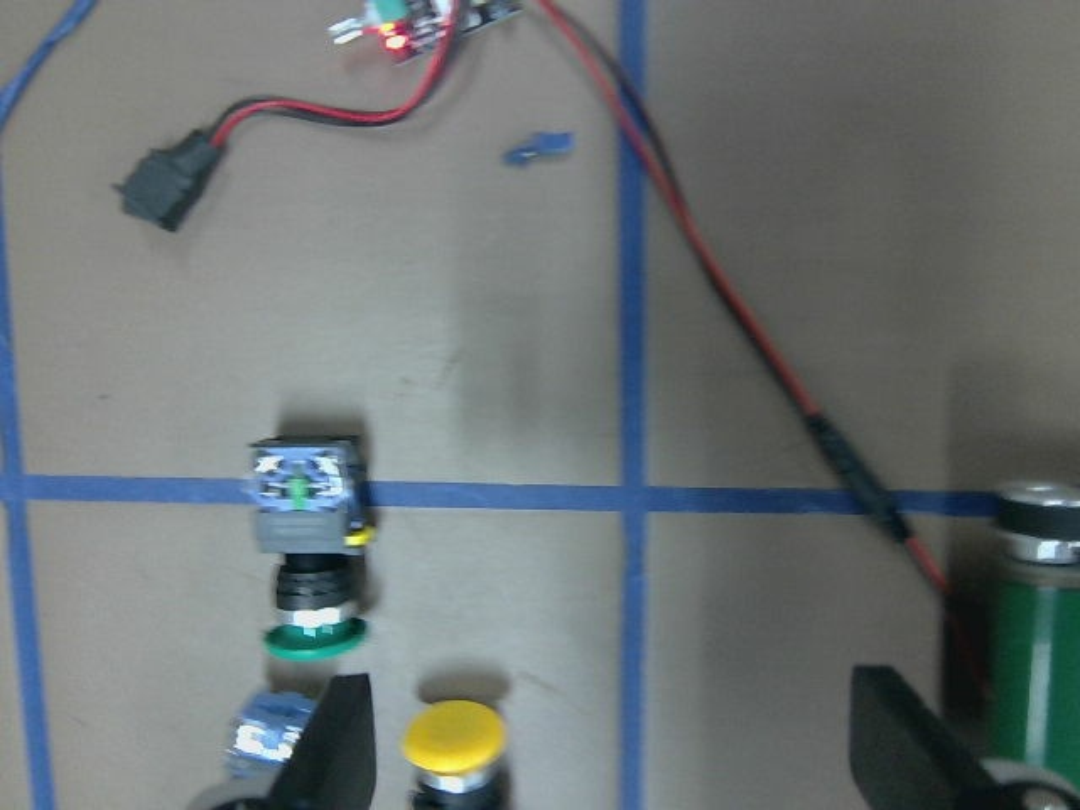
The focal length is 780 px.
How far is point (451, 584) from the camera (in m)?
0.310
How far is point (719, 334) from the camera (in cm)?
29.7
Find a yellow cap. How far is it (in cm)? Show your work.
Location: (459, 734)
Edge pixels: (404, 738), (505, 738)
Apparent size = 505 - 404 = 101 px
Physical size ≈ 3.8 cm
Depth = focal length × physical size / apparent size = 780 × 3.8 / 101 = 29.3 cm
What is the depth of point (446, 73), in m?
0.285
